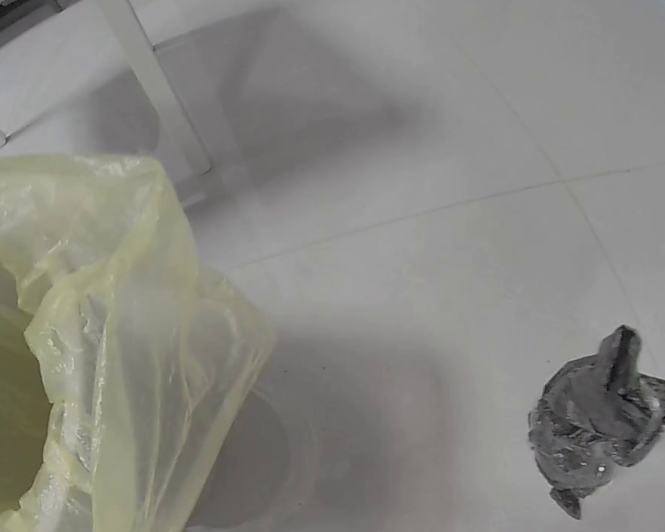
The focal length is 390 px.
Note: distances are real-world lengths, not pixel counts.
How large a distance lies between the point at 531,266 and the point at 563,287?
0.04 meters

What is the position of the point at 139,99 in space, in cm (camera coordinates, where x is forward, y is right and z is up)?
(59.0, -30.2, 28.6)

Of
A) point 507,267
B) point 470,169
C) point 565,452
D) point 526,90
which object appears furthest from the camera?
point 526,90

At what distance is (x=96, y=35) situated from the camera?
29.45 inches

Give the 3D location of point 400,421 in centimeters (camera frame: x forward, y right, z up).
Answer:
(33.1, 6.4, -13.5)

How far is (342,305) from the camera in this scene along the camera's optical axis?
388mm

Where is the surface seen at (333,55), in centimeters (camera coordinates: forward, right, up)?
(58.5, 0.9, 32.0)

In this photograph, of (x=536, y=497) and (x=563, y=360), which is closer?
(x=536, y=497)

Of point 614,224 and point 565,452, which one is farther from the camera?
point 614,224

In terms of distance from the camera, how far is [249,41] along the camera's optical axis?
0.63 metres

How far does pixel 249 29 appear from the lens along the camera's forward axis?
650 millimetres

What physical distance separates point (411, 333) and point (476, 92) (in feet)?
1.19

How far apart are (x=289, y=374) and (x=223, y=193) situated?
0.24 m

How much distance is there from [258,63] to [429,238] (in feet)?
1.30

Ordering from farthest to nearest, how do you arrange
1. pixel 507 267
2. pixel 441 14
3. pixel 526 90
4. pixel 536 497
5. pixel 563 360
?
pixel 441 14 > pixel 526 90 > pixel 507 267 > pixel 563 360 > pixel 536 497

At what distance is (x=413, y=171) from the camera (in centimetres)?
46.2

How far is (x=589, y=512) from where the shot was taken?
0.28 metres

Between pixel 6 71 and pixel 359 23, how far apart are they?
87.2 cm

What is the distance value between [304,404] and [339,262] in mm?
151

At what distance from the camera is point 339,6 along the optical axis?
66.1cm

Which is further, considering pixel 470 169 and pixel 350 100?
pixel 350 100

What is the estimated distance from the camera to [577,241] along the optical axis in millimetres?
409

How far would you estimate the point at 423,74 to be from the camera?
549mm
